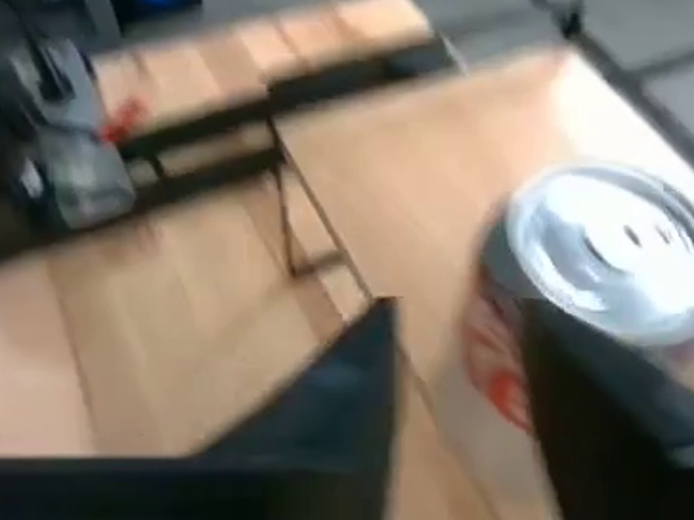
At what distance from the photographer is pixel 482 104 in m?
0.346

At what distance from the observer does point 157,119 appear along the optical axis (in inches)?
20.55

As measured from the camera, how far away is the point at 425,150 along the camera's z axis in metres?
0.326

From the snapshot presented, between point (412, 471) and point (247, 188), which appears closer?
point (412, 471)

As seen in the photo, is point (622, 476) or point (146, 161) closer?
point (622, 476)

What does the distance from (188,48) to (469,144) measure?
0.360 meters

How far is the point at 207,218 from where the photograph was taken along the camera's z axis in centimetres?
48.2

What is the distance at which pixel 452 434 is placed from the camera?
24.8 centimetres

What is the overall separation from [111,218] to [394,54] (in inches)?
11.06

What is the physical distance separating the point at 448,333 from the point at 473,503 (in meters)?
0.153

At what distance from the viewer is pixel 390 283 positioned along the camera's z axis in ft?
0.928

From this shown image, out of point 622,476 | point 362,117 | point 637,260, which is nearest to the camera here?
point 622,476

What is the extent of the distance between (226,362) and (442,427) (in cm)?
20.4

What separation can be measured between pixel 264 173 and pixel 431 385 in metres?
0.290

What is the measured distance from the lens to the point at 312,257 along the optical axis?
1.516 ft

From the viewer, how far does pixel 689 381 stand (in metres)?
0.256

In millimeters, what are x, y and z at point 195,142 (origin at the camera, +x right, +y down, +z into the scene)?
(-118, -94, 504)

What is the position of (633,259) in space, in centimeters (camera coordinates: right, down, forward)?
(8.0, 0.0, 16.6)

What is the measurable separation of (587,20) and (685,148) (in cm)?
59.9

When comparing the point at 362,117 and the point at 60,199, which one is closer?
the point at 362,117

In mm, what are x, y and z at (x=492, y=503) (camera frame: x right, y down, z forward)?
(55, 91, 233)

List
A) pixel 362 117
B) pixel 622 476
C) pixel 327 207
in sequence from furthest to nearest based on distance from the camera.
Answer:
pixel 362 117, pixel 327 207, pixel 622 476

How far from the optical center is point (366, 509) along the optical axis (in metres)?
0.069
